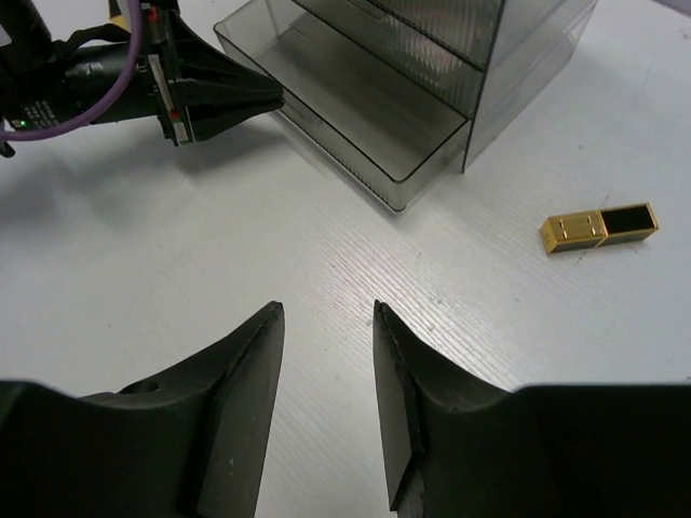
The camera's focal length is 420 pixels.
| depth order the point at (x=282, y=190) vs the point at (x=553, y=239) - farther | point at (x=282, y=190) |
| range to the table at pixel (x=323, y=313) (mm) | 336 |
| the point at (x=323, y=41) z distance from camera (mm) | 430 |
